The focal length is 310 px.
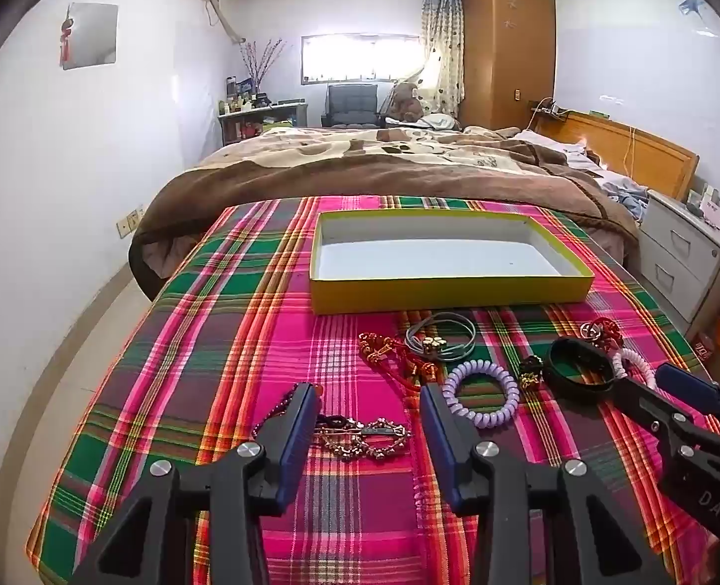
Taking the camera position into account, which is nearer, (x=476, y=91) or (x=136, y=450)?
(x=136, y=450)

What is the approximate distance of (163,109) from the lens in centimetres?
140.6

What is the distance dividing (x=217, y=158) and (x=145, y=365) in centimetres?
96.5

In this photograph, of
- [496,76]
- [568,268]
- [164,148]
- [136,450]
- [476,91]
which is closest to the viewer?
[136,450]

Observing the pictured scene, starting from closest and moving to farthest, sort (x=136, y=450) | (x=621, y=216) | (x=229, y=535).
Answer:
(x=229, y=535) → (x=136, y=450) → (x=621, y=216)

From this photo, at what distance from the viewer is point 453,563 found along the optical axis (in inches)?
3.77

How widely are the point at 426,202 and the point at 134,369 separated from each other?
450 mm

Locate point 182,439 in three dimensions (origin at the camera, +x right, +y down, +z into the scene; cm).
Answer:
(-11.2, 9.0, 15.1)

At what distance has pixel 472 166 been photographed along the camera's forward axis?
96.8cm

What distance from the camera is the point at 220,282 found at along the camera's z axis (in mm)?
294

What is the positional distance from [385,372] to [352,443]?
0.188 feet

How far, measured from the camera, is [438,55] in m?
2.172

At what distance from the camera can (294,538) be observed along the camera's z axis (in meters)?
0.111

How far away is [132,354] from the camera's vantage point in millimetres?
206

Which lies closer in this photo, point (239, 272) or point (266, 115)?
point (239, 272)

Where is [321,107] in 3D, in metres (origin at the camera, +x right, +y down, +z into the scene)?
(-0.386, -1.806, 2.570)

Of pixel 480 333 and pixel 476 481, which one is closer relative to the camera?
pixel 476 481

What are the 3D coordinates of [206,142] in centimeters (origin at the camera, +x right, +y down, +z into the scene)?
(-125.1, -123.9, 203.9)

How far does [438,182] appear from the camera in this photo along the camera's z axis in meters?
0.800

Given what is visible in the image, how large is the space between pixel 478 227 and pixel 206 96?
8.524 ft

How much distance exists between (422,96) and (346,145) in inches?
78.34

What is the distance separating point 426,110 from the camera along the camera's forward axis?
98.79 inches

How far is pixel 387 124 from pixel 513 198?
1.953 metres
